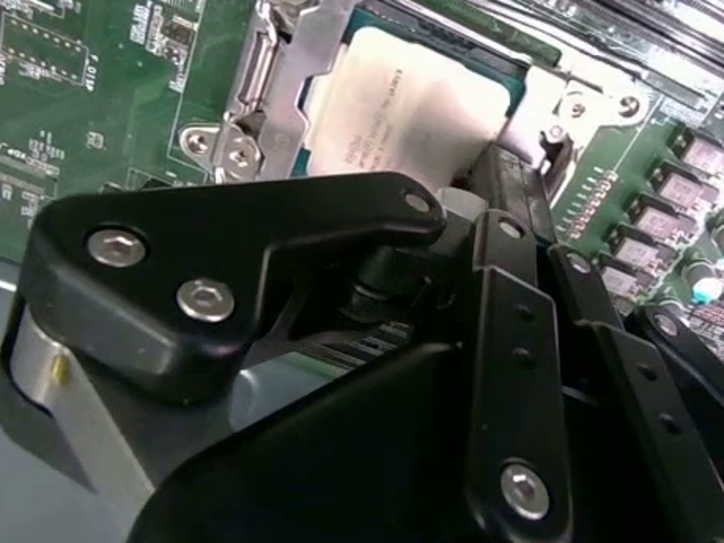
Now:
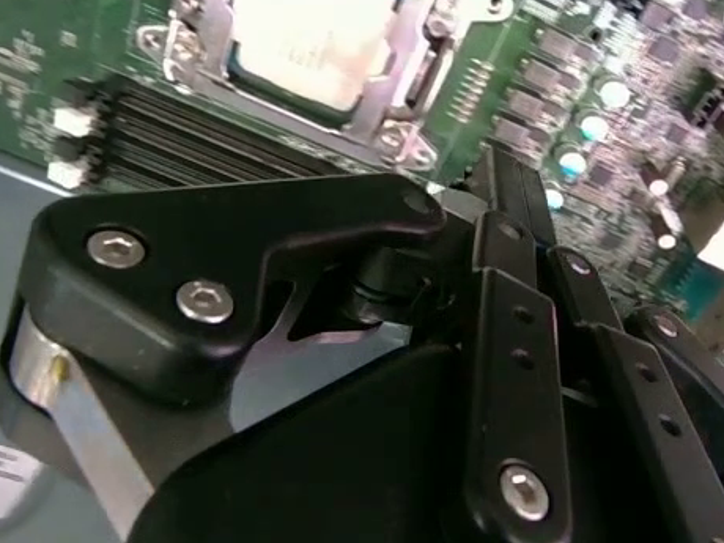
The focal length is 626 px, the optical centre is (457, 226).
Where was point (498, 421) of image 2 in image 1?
on the gripper
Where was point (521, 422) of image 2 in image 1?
on the gripper
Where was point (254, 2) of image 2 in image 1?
[331, 105]
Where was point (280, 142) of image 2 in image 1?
hidden
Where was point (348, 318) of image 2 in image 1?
on the gripper
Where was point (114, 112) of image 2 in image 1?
hidden
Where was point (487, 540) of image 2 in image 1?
on the gripper
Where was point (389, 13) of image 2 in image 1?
[501, 118]
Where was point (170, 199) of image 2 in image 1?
on the gripper
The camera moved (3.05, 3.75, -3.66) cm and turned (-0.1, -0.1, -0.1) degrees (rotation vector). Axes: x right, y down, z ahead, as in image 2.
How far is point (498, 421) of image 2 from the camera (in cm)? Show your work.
Same point in image 1: it moves with the camera, so can't triangulate
Depth ≈ 7.1 cm
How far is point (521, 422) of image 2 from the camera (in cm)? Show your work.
Same point in image 1: it moves with the camera, so can't triangulate
Depth ≈ 7.3 cm
